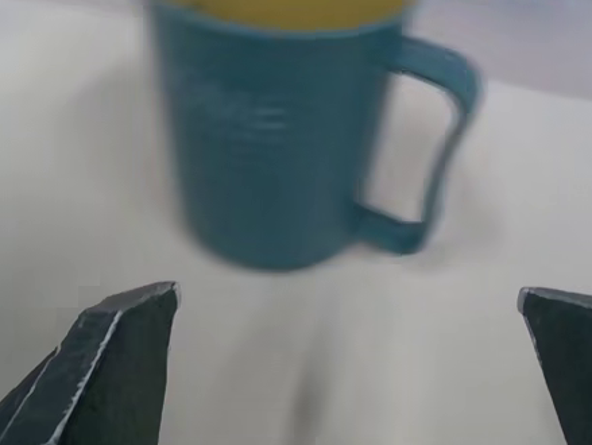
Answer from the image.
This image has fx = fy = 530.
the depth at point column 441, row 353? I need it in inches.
6.4 inches
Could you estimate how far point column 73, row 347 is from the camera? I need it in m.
0.069 metres
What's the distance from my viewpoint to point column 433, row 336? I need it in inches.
6.6 inches
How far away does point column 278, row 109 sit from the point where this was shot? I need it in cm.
13.4 centimetres
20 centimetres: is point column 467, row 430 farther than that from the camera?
No
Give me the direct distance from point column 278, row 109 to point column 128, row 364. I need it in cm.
7.9 centimetres
